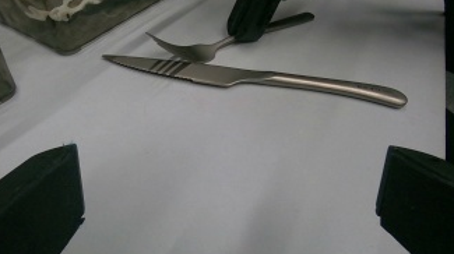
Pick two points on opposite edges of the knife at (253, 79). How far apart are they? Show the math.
True size ≈ 21.9 cm
Edges: (117, 63), (405, 98)
Size in the image = √((405 − 117)² + (98 − 63)²) = 290 px
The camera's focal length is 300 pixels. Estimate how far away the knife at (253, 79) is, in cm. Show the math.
Distance from the camera = focal length × true size / size in the image = 300 × 21.9 / 290 = 22.7 cm
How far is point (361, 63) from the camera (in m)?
0.266
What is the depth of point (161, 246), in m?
0.144
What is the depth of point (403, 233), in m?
0.073
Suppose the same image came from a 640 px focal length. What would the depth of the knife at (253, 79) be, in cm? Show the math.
Distance from the camera = focal length × true size / size in the image = 640 × 21.9 / 290 = 48.3 cm
